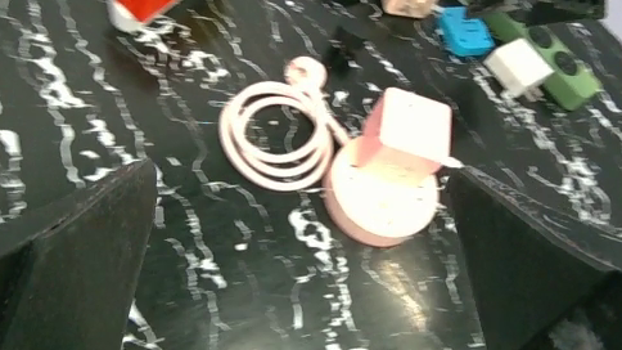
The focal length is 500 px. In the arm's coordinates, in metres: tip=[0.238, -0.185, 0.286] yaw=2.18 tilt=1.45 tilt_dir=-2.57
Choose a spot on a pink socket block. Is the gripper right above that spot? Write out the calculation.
Pink socket block: pixel (406, 130)
Going straight down, the gripper lands at: (210, 331)
Offset right in the picture ≈ 0.135 m
Offset up in the picture ≈ 0.147 m
Picture right, in the arm's axes = (cos(yaw), sin(yaw)) = (cos(2.18), sin(2.18)) = (-0.572, 0.820)
Picture up, in the arm's axes = (-sin(yaw), cos(yaw)) = (-0.820, -0.572)
Move = offset right × picture right + offset up × picture up = 0.135 × (-0.572, 0.820) + 0.147 × (-0.820, -0.572) = (-0.198, 0.027) m
Goal = tip + move = (0.238, -0.185) + (-0.198, 0.027) = (0.040, -0.158) m
Length of the move = √((-0.198)² + 0.027²) = 0.200 m
Lined up (within 0.02 m)? 0.200 ≥ 0.02, so no
